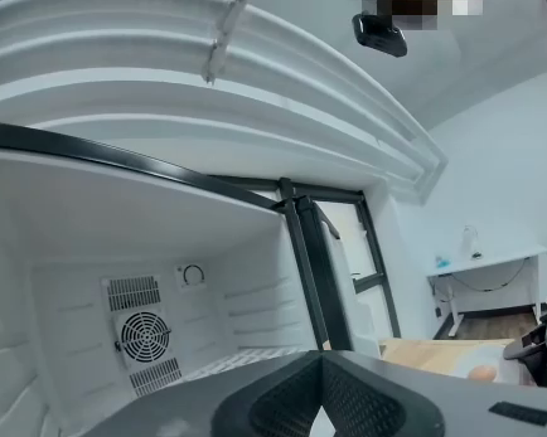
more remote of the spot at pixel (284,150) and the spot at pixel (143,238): spot at pixel (284,150)
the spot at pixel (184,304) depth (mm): 340
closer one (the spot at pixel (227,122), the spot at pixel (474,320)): spot at pixel (227,122)
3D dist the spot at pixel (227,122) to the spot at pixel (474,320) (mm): 3041
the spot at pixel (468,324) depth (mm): 1235
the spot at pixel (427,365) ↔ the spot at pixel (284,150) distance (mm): 1201
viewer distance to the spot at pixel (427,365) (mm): 311
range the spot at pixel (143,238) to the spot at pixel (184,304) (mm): 158
